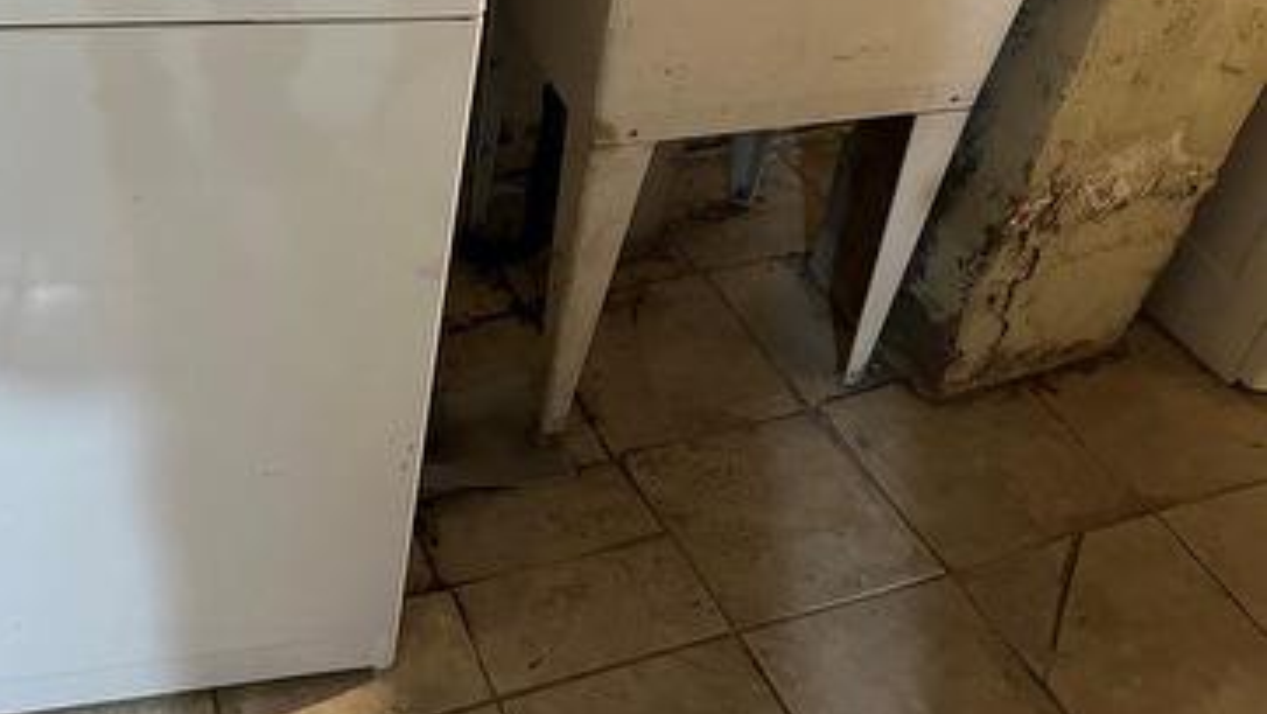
Question: Where along the depth axis is the stained floor tile seen at (x=778, y=519), counting from the camera?
A) 229 centimeters B) 163 centimeters
Answer: A) 229 centimeters

Question: Where along the depth axis is the beige floor tile seen at (x=981, y=470), counting from the camera?
A) 237 centimeters B) 478 centimeters
Answer: A) 237 centimeters

Question: Where along the depth axis is the spot at pixel (x=1121, y=575), counting from the camera?
A) 483 centimeters B) 226 centimeters C) 331 centimeters D) 154 centimeters
Answer: B) 226 centimeters

